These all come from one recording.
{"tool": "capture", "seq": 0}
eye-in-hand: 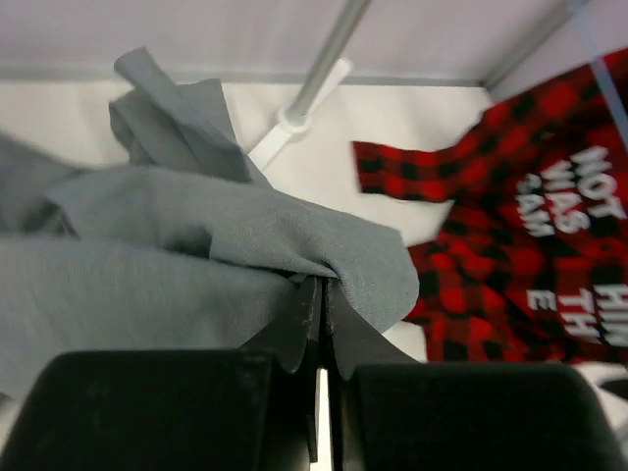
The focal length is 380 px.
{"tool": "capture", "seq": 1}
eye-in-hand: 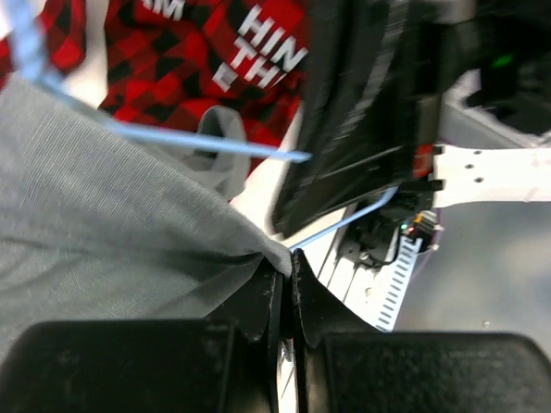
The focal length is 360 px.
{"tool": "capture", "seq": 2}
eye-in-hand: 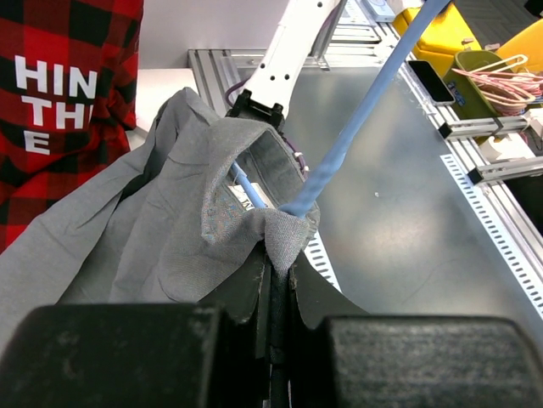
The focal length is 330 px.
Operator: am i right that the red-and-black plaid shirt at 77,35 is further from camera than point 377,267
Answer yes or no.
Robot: no
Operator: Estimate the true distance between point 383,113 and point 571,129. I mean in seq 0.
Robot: roughly 31 centimetres
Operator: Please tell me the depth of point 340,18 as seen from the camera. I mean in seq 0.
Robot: roughly 44 centimetres
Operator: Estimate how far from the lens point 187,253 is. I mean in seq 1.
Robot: roughly 15 centimetres
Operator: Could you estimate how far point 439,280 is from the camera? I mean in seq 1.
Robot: roughly 55 centimetres
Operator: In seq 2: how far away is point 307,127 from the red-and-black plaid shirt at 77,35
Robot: roughly 42 centimetres
